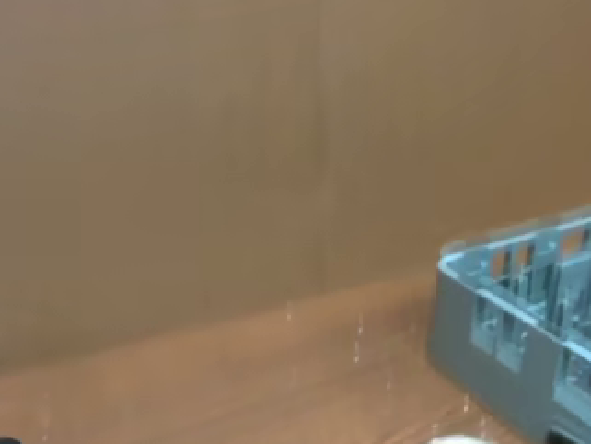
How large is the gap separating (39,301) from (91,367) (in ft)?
0.271

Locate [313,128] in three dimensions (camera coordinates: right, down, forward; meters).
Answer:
(0.021, -0.101, 0.659)

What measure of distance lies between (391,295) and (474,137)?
0.228 metres

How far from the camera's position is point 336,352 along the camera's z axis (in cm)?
60.4

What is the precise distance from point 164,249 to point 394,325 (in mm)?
260

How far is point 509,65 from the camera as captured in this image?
2.431ft

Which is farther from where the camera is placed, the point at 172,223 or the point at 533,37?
the point at 533,37

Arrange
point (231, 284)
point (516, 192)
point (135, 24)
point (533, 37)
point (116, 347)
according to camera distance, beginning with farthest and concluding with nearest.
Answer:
point (516, 192) > point (533, 37) > point (231, 284) > point (116, 347) > point (135, 24)

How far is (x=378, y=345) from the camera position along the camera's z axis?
0.615 meters

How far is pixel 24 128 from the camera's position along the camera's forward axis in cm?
54.1

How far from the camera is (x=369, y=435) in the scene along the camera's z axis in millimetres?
489

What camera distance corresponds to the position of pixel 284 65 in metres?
0.621

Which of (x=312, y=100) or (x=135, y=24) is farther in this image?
(x=312, y=100)

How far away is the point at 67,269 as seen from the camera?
597 millimetres

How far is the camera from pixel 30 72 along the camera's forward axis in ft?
1.735

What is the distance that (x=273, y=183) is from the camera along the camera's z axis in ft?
2.166

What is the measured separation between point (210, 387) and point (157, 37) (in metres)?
0.328

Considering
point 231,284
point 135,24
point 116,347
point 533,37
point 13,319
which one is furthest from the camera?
point 533,37

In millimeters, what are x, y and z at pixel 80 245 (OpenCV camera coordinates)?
(-211, 24, 595)

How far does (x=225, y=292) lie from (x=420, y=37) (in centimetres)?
35.9

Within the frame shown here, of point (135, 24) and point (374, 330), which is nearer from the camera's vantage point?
point (135, 24)

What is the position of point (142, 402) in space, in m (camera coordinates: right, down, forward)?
(-0.140, 0.166, 0.545)

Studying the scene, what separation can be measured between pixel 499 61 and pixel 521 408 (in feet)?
1.432
